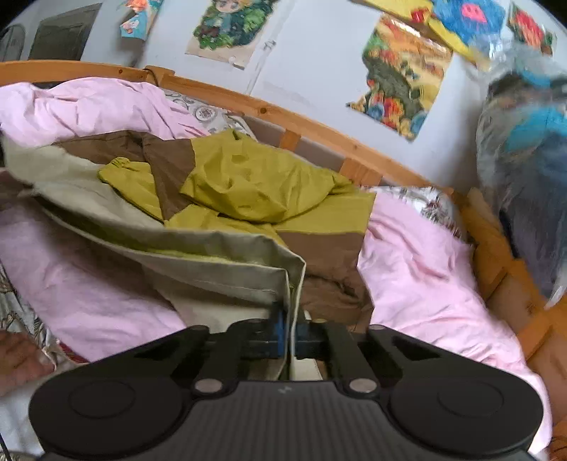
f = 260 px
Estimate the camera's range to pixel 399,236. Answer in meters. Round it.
0.48 meters
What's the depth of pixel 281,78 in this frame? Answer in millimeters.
706 millimeters
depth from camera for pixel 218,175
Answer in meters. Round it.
0.45 meters
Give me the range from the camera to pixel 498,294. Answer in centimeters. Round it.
41 centimeters
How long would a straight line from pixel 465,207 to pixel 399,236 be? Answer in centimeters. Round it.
35 centimeters
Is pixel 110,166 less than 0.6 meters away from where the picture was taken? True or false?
True
